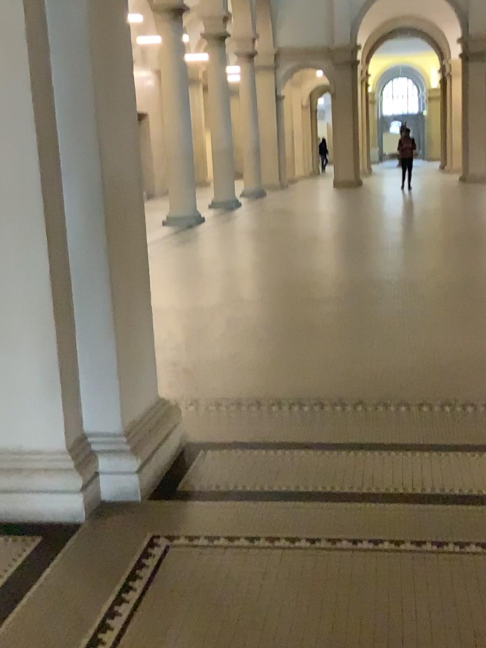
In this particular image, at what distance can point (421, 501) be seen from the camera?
3.56 meters

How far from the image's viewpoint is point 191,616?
282cm

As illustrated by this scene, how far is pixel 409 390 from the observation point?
477 centimetres

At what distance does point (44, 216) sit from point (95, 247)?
331mm

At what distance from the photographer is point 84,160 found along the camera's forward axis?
3.69m

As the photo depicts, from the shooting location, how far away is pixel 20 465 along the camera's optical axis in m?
3.66

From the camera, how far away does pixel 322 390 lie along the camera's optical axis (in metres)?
4.89

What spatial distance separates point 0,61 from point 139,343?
4.42ft

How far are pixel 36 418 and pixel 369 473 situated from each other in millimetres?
1495

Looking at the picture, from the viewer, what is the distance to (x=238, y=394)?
4919mm

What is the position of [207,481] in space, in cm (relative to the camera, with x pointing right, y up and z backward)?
(-16, -72, -391)

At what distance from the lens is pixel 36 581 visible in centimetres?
311

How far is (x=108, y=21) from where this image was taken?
370cm

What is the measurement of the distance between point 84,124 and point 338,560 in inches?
82.3

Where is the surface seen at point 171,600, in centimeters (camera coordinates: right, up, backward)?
(-24, -94, -293)

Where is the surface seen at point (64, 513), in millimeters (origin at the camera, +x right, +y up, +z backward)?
(-733, -777, -3562)
